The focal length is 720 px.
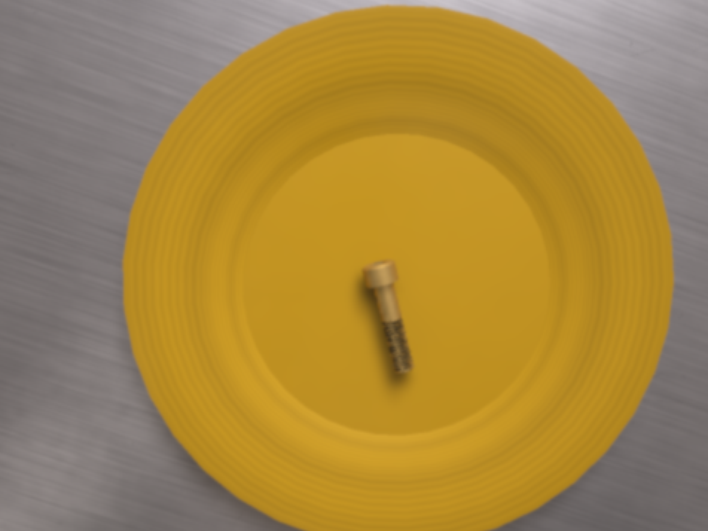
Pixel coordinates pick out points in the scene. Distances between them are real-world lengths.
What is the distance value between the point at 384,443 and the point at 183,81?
7.73 inches

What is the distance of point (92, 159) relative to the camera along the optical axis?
33.7 centimetres

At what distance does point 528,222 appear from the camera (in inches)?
13.22

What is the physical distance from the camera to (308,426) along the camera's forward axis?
0.350m

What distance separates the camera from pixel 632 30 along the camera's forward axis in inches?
12.84

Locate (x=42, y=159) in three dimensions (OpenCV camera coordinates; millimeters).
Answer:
(-145, -49, 337)

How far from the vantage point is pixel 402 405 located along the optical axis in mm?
350

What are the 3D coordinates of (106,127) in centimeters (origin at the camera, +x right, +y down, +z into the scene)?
(-11.4, -6.4, 33.4)

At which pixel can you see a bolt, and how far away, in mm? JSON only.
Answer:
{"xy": [390, 311], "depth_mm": 330}

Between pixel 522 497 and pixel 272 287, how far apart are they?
15.8 cm

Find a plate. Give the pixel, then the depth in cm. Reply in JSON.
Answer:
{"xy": [472, 238], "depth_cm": 33.7}

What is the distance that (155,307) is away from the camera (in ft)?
1.095

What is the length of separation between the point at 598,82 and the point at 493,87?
0.052m

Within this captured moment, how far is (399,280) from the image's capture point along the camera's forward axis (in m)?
0.340

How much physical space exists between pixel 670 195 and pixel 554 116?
7.0 cm

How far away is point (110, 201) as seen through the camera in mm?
340
